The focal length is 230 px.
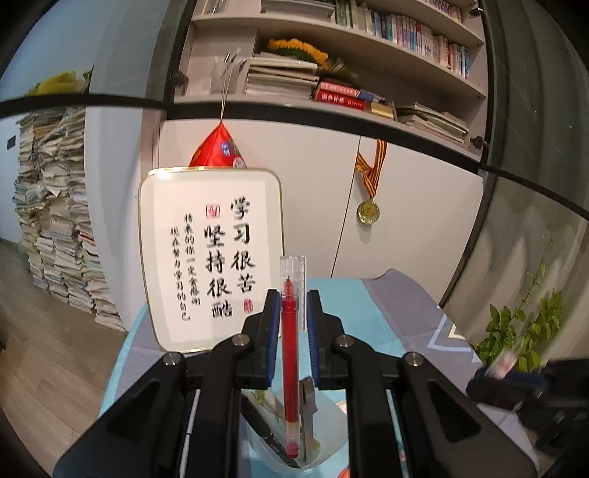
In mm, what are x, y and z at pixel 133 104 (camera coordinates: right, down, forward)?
(-325, -272, 302)

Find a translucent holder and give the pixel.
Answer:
(328,452)

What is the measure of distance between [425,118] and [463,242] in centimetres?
48.3

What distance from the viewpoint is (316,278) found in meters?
0.47

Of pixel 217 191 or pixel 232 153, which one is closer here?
pixel 217 191

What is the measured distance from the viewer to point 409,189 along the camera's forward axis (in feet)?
1.92

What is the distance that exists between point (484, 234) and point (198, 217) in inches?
37.94

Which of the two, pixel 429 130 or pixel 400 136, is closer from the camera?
pixel 400 136

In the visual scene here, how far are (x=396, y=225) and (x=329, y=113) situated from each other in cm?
37.4

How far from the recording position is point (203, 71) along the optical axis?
18.44 inches

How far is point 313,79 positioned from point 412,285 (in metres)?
0.59

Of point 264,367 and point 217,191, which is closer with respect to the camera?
point 264,367

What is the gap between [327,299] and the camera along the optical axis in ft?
1.35

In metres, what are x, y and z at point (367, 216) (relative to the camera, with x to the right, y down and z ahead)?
(0.194, -0.065, 0.591)

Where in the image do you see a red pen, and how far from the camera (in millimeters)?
[290,353], 108 millimeters

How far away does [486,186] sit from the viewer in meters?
0.60

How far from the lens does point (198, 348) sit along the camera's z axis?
0.26 metres

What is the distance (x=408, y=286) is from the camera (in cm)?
47.8

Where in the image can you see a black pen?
(265,434)

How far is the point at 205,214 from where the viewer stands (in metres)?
0.27
